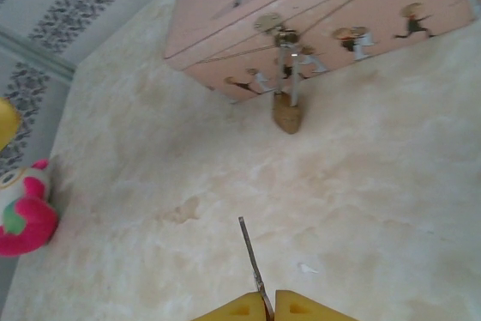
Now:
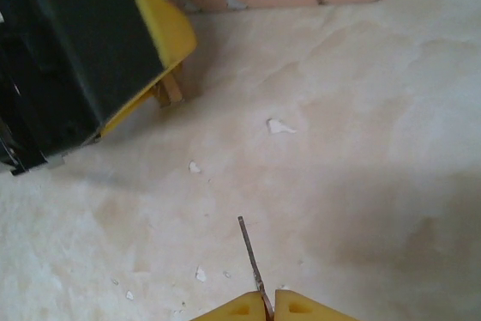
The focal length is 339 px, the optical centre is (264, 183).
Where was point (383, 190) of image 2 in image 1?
[373, 311]
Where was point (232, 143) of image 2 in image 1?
[278, 278]
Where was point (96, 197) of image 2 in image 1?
[179, 316]
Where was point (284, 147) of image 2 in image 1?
[311, 282]
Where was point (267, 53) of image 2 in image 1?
[294, 219]
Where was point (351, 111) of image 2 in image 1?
[349, 260]
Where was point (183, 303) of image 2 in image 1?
out of view
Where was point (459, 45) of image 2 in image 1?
[403, 225]
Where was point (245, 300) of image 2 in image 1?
on the gripper
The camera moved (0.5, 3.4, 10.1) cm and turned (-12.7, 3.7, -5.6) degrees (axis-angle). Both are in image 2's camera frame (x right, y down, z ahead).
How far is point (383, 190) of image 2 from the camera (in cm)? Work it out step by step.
In image 1: (373, 311)
Lens distortion: small
With the camera's turn undone = (373, 311) rotated by (12.7, -3.7, 5.6) degrees = (335, 237)
Parallax in x = 335 − 383 = -48 px
Pixels from centre = 335 − 264 = 71 px
Depth = (focal length × move right − pixels from centre × move ahead) / parallax = (339 × 0.5 − 71 × 10.1) / (-48) = (169.5 − 717.1) / (-48) = -547.6 / (-48) = 11.4 cm
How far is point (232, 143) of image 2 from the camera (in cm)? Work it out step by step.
In image 1: (278, 278)
Lens distortion: small
With the camera's turn undone = (278, 278) rotated by (12.7, -3.7, 5.6) degrees = (251, 200)
Parallax in y = 200 − 143 = 57 px
Pixels from centre = 200 − 183 = 17 px
Depth = (focal length × move down − pixels from centre × move ahead) / parallax = (339 × 3.4 − 17 × 10.1) / 57 = (1152.6 − 171.7) / 57 = 980.9 / 57 = 17.2 cm
